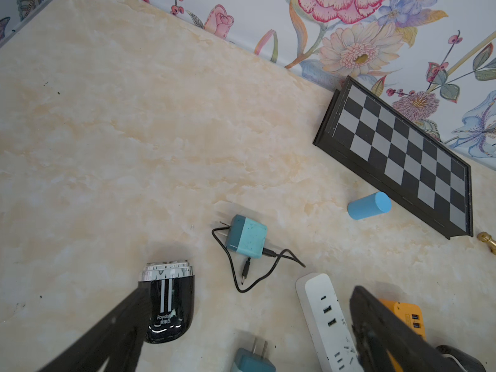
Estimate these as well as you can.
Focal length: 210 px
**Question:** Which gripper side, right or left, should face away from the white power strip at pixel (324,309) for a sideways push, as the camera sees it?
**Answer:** left

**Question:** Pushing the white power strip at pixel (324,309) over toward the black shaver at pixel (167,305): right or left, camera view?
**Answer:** left

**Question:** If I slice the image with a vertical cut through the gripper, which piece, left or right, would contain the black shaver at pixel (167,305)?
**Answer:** left

